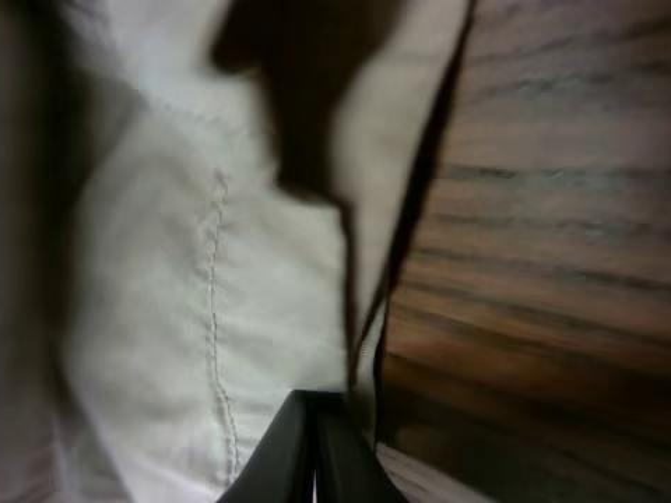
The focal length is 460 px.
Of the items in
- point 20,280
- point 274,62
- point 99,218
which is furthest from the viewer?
point 20,280

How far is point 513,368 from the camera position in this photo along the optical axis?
2.89 inches

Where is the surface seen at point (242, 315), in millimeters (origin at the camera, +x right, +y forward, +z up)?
(-20, 96, -14)

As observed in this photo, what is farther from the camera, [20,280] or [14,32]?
[20,280]

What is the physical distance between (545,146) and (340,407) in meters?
0.055

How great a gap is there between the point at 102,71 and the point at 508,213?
0.334 ft

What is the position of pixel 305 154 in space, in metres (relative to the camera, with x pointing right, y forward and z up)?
(-0.006, 0.084, 0.018)

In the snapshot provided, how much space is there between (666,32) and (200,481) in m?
0.126

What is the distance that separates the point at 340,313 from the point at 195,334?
3.8cm

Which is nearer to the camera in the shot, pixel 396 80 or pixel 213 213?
pixel 396 80

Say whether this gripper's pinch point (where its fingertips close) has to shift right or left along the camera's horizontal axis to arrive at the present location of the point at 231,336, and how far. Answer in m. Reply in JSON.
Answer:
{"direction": "left", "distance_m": 0.018}

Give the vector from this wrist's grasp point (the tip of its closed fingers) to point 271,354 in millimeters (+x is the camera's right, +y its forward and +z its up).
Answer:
(-9, 0, 13)

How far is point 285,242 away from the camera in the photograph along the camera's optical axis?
8.7 centimetres

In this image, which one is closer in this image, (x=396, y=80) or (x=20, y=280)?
(x=396, y=80)

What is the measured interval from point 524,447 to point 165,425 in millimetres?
87

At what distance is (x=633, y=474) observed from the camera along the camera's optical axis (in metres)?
0.067

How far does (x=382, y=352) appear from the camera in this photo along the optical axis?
8.8cm

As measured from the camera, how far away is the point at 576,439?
0.232ft

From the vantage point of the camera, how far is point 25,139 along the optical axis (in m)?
0.133

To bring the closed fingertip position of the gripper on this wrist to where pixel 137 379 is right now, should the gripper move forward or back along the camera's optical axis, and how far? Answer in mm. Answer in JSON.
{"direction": "forward", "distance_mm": 25}

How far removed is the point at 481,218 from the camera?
0.070m

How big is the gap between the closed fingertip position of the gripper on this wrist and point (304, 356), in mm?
13

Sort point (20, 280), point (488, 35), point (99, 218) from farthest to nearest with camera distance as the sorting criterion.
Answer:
point (20, 280) > point (99, 218) > point (488, 35)

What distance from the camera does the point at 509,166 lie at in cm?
6.5

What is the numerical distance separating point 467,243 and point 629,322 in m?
0.024

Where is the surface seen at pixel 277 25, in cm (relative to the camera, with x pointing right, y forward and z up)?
(-1.0, 8.0, 4.0)

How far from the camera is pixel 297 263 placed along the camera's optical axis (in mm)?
87
